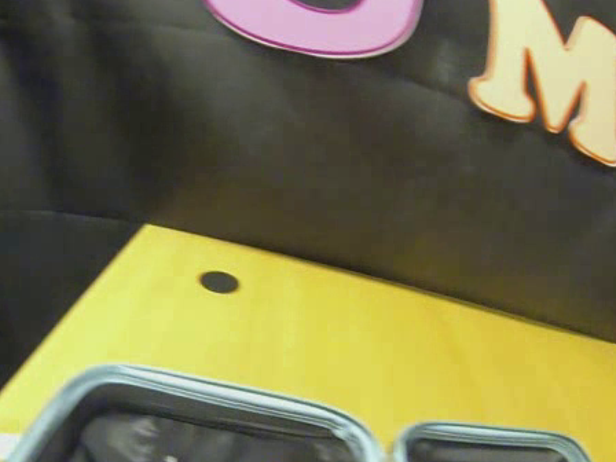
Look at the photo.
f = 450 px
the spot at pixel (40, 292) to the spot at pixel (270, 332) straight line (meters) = 0.433
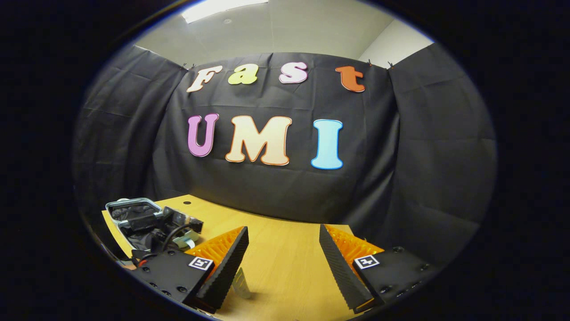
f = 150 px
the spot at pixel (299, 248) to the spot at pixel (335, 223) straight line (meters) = 0.390
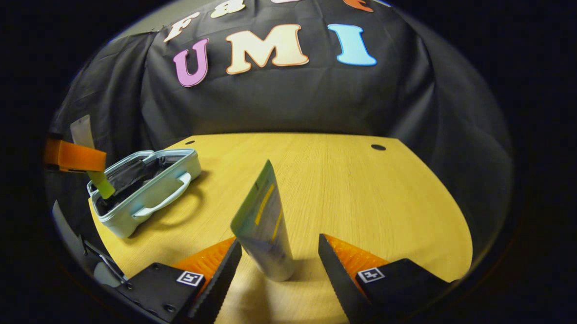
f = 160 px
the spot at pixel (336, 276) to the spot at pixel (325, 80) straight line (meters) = 0.692
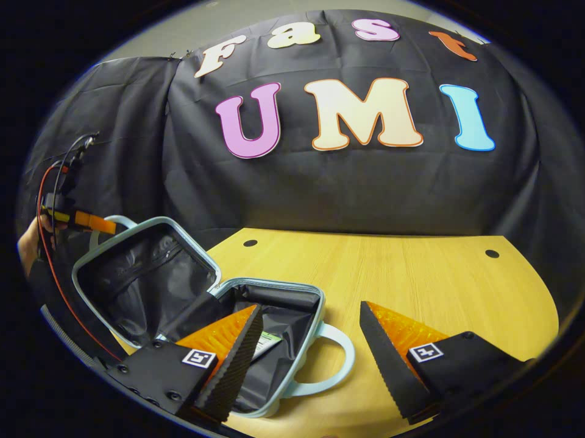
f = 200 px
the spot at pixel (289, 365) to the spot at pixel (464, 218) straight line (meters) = 0.731
